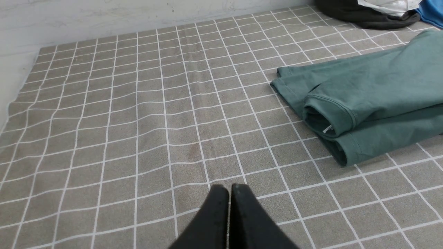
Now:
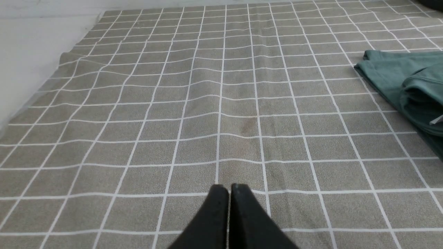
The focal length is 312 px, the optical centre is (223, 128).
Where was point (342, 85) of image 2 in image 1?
[262, 102]
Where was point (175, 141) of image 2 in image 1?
[135, 176]
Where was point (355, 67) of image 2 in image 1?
[271, 85]
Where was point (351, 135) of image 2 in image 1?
[270, 147]
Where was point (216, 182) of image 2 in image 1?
[173, 206]
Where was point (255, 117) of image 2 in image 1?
[197, 142]
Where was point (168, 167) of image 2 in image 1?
[133, 201]
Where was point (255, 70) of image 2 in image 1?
[192, 97]
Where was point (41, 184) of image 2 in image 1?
[26, 237]
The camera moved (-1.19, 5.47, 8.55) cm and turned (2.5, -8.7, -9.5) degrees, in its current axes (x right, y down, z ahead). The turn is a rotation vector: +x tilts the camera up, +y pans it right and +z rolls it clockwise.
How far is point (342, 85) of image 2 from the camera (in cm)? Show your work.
Same point in image 1: (262, 102)
Lens distortion: small
Without the rotation = (262, 102) rotated by (-2.5, 8.7, 9.5) degrees = (314, 126)
Disparity in y = 126 - 85 = 41 px
Pixels from centre = 126 - 128 = -2 px
Depth = (focal length * move down - pixels from centre * move ahead) / disparity = (312 * 5.47 - (-2) * 8.55) / 41 = (1706.64 - (-17.1)) / 41 = 1723.74 / 41 = 42.0 cm
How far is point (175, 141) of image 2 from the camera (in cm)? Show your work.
Same point in image 1: (135, 176)
Lens distortion: small
Without the rotation = (135, 176) rotated by (-2.5, 8.7, 9.5) degrees = (176, 177)
Disparity in y = 177 - 141 = 36 px
Pixels from centre = 177 - 128 = 49 px
Depth = (focal length * move down - pixels from centre * move ahead) / disparity = (312 * 5.47 - 49 * 8.55) / 36 = (1706.64 - 418.95) / 36 = 1287.69 / 36 = 35.8 cm
